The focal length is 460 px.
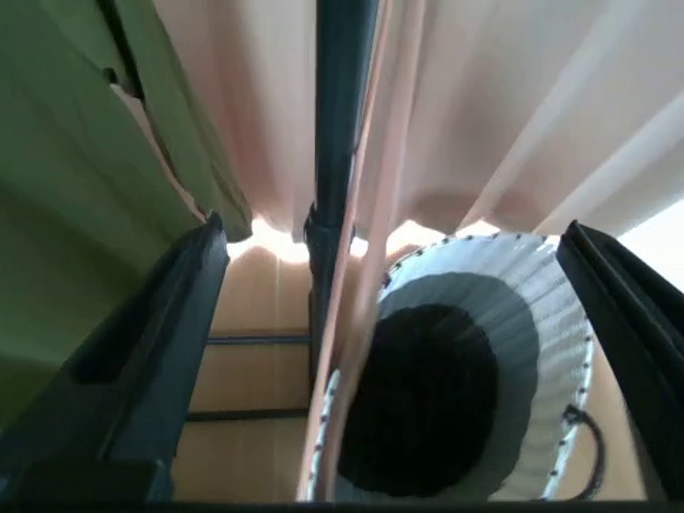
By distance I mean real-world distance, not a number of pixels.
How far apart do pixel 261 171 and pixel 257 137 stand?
9.9 centimetres

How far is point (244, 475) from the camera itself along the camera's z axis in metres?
0.900

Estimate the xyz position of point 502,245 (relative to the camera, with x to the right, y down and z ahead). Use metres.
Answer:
(0.252, -0.017, 0.717)

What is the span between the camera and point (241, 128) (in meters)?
0.652

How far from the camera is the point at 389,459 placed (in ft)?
2.986

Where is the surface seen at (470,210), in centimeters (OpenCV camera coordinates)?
(28.6, -10.2, 101.1)

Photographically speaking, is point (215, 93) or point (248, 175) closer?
point (215, 93)

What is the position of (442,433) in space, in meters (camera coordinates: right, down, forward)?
(0.205, 0.359, 0.930)

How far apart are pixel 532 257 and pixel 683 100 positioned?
1.031ft

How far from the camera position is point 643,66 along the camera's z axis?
599mm

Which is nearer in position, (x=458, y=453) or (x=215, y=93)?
(x=215, y=93)

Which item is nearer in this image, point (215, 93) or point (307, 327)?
point (215, 93)

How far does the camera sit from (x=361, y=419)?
92.5 centimetres

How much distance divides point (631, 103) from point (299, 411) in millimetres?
801

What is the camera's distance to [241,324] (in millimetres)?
972

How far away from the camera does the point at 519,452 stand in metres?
0.704

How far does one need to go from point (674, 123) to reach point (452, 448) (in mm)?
699

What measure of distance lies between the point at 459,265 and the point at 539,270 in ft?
0.422

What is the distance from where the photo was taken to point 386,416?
0.935 meters

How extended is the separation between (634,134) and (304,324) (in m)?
0.710

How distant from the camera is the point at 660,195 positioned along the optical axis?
88.5 cm
